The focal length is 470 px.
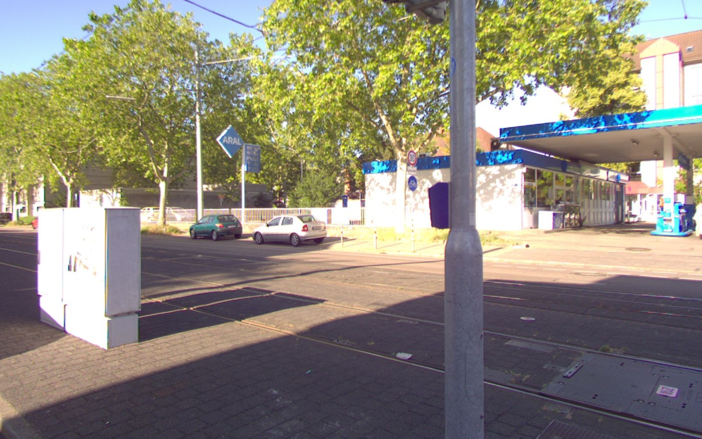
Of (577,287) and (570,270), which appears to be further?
(570,270)

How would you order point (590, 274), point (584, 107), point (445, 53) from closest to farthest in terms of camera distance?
point (445, 53), point (590, 274), point (584, 107)

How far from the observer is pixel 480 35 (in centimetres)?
191

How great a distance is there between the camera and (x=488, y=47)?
1.90m

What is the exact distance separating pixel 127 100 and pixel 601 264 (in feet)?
92.8

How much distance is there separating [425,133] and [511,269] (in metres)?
9.56

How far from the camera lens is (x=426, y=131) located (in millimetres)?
20388

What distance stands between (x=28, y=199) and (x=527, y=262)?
6948 cm

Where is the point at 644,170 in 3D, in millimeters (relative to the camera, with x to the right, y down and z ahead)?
(31354, -5122, 51157)

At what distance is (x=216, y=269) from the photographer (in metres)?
11.2

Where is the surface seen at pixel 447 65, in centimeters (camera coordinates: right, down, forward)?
(38, -59, 186)

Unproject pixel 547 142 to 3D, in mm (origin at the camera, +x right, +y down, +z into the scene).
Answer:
(9926, -3782, 23995)

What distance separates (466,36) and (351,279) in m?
7.75

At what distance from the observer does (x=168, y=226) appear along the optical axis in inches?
1260

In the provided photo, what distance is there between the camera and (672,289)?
27.7ft

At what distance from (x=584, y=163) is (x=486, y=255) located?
19.5m

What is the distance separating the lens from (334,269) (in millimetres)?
11109

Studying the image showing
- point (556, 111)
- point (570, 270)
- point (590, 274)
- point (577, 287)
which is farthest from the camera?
point (556, 111)

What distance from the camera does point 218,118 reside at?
125ft

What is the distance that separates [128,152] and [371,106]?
18.2m

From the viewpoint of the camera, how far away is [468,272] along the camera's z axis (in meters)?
10.7

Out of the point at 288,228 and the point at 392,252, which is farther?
the point at 288,228
